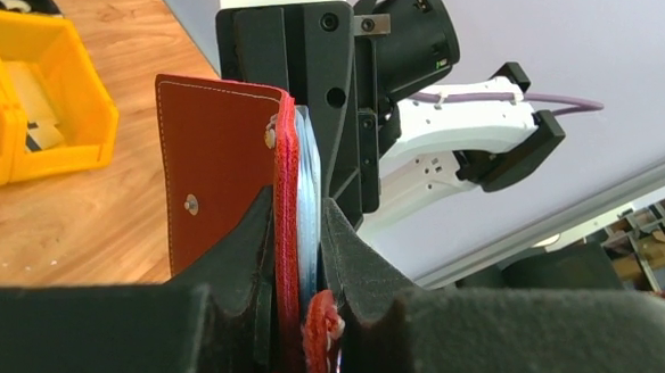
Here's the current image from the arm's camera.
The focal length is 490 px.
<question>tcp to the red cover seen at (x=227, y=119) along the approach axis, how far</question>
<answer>29 millimeters.</answer>
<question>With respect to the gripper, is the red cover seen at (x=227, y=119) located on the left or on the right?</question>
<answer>Left.</answer>
